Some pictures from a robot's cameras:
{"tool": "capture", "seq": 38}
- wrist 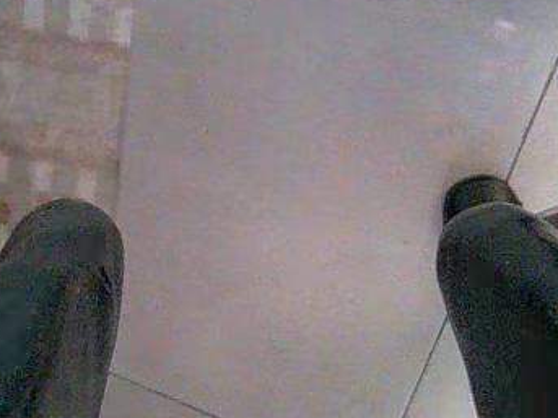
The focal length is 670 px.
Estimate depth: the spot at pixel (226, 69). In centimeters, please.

63.0

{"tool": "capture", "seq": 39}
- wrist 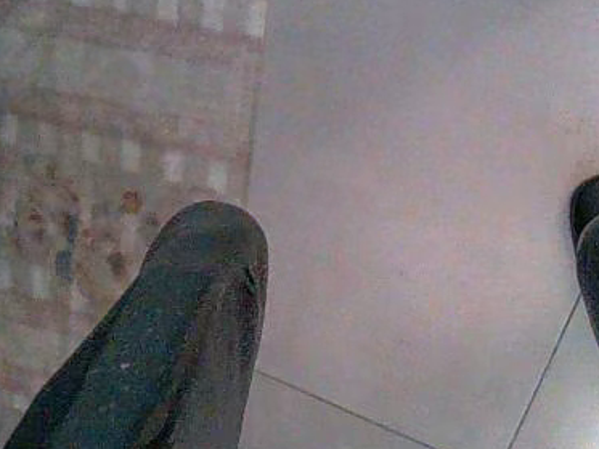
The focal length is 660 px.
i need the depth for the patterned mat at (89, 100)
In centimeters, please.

73.5

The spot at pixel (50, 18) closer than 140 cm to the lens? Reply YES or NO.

YES

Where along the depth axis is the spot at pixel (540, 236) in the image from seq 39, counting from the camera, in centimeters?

59.2

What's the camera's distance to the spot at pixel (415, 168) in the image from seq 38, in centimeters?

61.4

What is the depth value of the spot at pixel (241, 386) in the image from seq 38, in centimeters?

68.0

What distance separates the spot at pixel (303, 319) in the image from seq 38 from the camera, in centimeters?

65.4

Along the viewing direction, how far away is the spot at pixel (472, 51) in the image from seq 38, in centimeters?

58.7

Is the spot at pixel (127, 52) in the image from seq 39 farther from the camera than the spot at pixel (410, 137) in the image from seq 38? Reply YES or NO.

YES

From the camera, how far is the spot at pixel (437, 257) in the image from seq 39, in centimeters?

62.8

